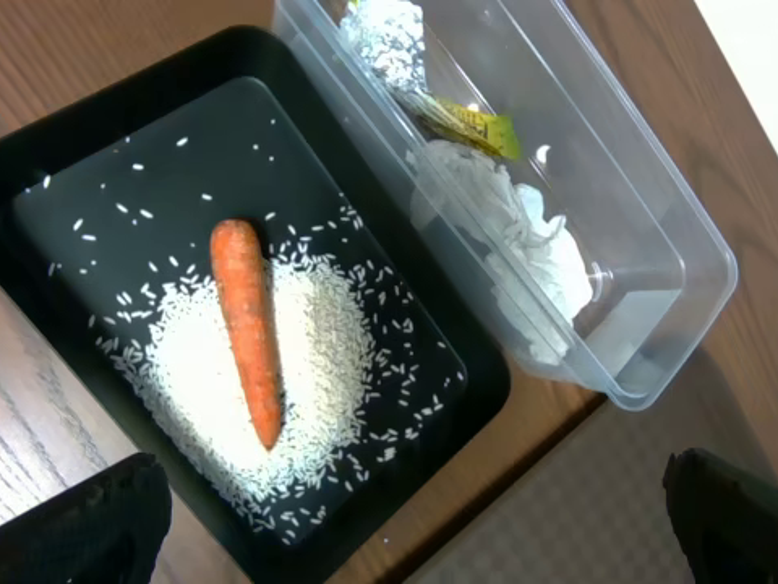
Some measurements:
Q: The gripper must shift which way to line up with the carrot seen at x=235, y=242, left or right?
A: Left.
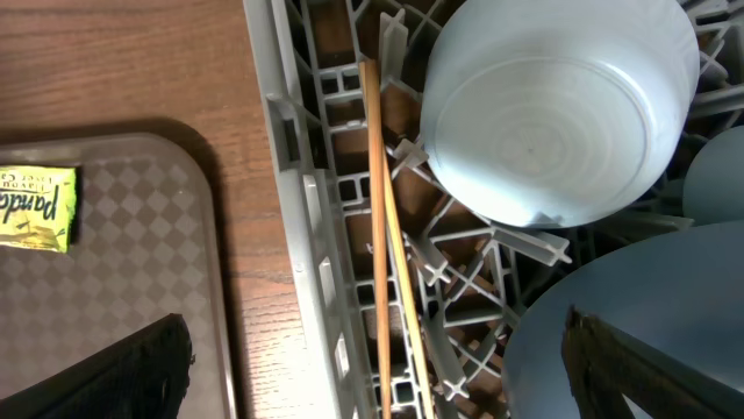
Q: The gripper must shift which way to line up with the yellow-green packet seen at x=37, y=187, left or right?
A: Left.
